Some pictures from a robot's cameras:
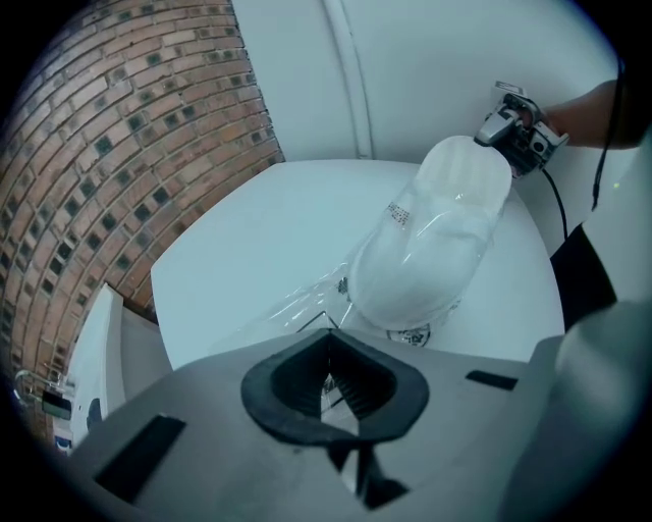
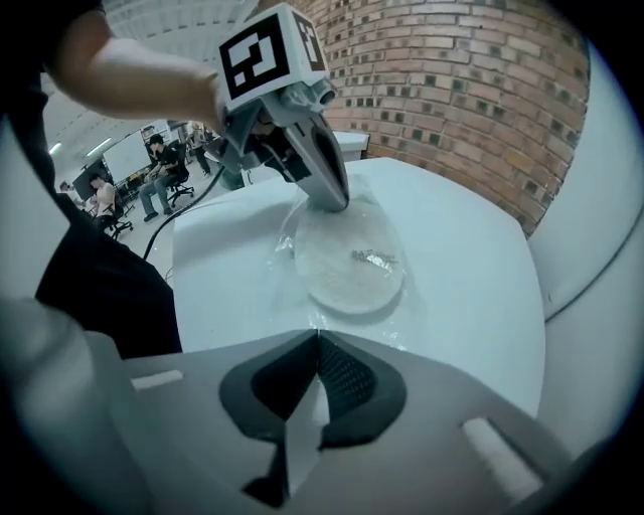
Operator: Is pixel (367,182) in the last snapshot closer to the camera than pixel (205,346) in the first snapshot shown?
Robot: Nope.
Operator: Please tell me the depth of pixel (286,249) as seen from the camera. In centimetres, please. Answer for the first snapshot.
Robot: Approx. 21.5 cm.
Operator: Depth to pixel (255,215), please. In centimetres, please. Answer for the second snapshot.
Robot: Approx. 23.4 cm.
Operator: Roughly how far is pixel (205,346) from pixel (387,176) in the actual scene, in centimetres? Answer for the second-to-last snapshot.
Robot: Approx. 42.7 cm.
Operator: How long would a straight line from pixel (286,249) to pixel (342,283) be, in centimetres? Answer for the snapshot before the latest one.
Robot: Approx. 10.0 cm.
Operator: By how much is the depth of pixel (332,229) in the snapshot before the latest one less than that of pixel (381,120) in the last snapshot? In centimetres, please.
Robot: 33.8 cm.
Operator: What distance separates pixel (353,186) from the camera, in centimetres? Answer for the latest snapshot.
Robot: Approx. 31.8 cm.
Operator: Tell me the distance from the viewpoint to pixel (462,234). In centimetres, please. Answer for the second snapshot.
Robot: Approx. 21.3 cm.
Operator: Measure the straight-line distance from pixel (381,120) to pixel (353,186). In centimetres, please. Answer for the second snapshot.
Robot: Approx. 59.5 cm.
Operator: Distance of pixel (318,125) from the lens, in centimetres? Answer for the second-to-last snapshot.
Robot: Approx. 44.6 cm.
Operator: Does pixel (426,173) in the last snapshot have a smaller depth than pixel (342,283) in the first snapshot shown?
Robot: Nope.
